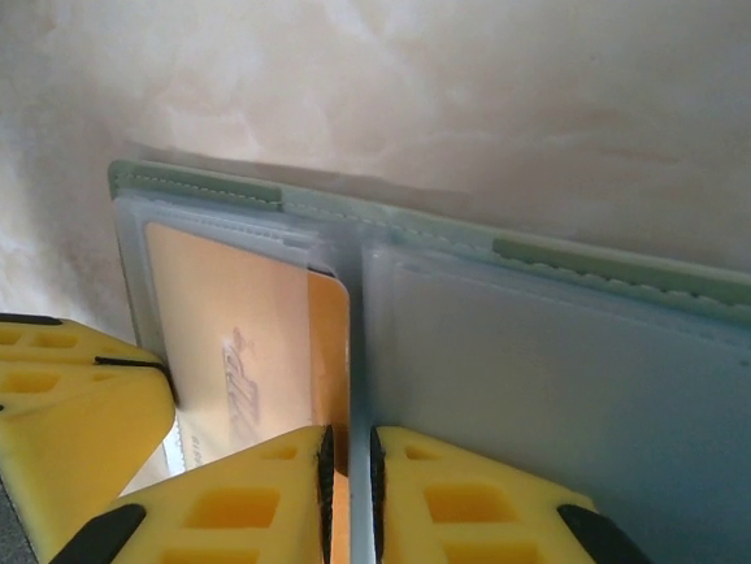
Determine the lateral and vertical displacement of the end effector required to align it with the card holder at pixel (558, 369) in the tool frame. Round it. 3 centimetres to the right, then 3 centimetres up
